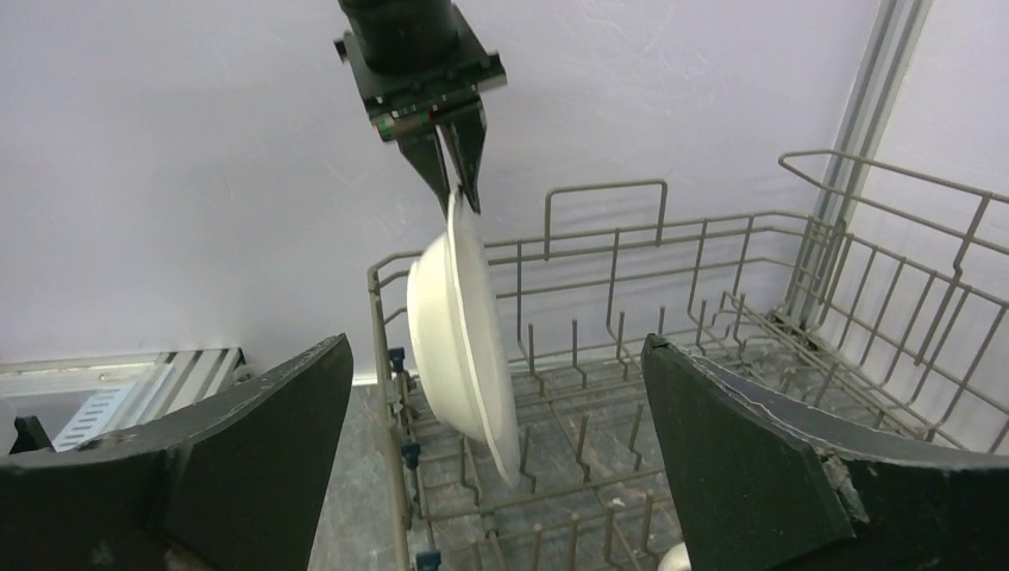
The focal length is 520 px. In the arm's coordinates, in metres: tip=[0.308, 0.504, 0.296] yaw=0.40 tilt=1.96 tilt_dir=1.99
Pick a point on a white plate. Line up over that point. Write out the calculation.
White plate: at (461, 359)
Going straight down, the gripper lands: below the image
Error right in the image ≈ -0.017 m
Error up in the image ≈ 0.111 m
Image right, in the arm's axes = (cos(yaw), sin(yaw)) = (cos(0.40), sin(0.40)) = (0.921, 0.389)
Image up, in the arm's axes = (-sin(yaw), cos(yaw)) = (-0.389, 0.921)
Move = error right · image right + error up · image up = -0.017 · (0.921, 0.389) + 0.111 · (-0.389, 0.921) = (-0.059, 0.096) m
Target = tip + move = (0.308, 0.504) + (-0.059, 0.096) = (0.249, 0.600) m
Length of the move = √((-0.059)² + 0.096²) = 0.113 m
Already lined up (within 0.02 m)? 0.113 ≥ 0.02, so no
